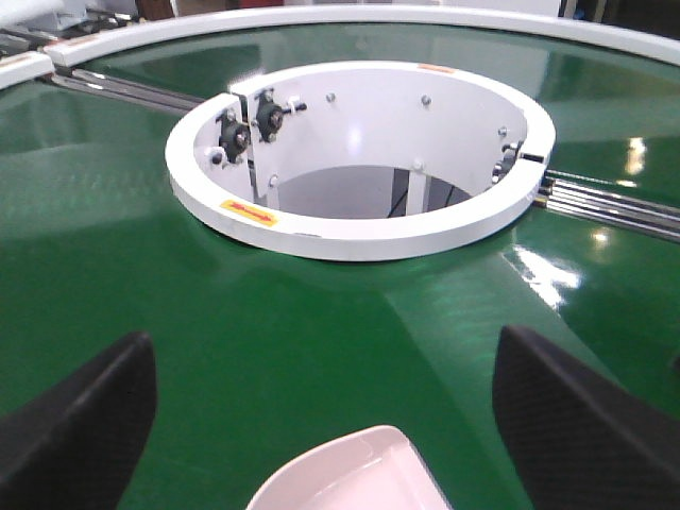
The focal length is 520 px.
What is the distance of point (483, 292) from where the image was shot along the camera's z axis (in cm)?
57.0

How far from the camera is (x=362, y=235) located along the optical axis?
23.52 inches

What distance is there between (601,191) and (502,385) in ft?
2.36

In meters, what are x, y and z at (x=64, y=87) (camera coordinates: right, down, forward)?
(-0.562, -0.310, 1.139)

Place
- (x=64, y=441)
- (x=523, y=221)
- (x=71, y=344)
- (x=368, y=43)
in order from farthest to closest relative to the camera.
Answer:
(x=368, y=43) > (x=523, y=221) > (x=71, y=344) > (x=64, y=441)

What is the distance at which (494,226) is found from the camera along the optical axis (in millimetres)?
645

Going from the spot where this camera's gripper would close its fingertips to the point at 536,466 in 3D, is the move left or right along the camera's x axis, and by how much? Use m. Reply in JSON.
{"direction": "right", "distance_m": 0.041}

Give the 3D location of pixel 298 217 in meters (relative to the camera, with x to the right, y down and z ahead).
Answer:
(-0.033, -0.017, 0.628)

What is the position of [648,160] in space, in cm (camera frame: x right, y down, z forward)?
(49.8, -10.9, 81.6)

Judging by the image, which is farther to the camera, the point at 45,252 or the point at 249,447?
the point at 45,252

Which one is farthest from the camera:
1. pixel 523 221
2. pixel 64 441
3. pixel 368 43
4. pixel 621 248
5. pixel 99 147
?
pixel 368 43

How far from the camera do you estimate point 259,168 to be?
3.534ft

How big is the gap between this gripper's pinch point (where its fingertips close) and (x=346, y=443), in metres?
0.29

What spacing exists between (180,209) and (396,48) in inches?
33.59

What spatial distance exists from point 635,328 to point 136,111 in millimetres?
900

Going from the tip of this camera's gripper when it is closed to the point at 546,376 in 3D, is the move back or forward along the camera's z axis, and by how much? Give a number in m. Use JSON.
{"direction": "back", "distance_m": 0.026}

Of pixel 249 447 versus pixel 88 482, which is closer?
pixel 88 482

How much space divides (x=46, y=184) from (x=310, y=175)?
1.830 feet

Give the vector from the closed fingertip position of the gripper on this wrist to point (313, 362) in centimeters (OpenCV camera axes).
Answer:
(-1.2, 9.4, 37.6)

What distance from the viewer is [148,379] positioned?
0.11 metres

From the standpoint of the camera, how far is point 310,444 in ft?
1.40

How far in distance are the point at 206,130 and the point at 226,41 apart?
0.64m

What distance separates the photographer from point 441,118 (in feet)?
3.52

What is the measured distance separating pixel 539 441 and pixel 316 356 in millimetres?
414

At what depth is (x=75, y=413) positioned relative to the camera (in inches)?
3.31

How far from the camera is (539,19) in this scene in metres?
1.43

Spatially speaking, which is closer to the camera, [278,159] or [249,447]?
[249,447]
